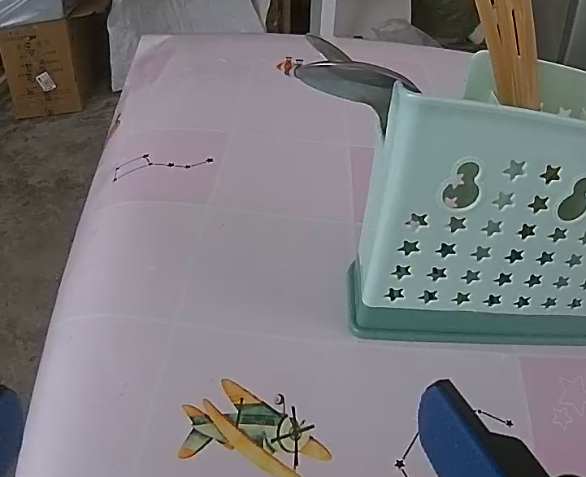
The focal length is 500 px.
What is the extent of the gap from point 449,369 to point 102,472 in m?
0.184

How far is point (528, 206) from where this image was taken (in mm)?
207

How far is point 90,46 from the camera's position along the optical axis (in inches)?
53.06

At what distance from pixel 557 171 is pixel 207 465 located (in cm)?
20.1

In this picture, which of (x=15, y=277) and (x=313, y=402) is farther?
(x=15, y=277)

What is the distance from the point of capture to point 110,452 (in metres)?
0.206

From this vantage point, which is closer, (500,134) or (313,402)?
(500,134)

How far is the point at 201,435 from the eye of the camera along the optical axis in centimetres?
21.8

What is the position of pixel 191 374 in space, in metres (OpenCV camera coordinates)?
(-0.051, 0.069, 0.243)

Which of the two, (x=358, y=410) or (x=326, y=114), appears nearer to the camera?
(x=358, y=410)

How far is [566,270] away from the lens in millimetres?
233

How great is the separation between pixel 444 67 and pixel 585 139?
41.4 cm

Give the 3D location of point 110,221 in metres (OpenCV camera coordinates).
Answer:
(-0.125, -0.012, 0.327)

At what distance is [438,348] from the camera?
266 mm

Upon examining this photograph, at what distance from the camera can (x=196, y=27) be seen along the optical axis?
1.461m

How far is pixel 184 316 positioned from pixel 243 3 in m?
1.438

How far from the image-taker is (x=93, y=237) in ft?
1.045
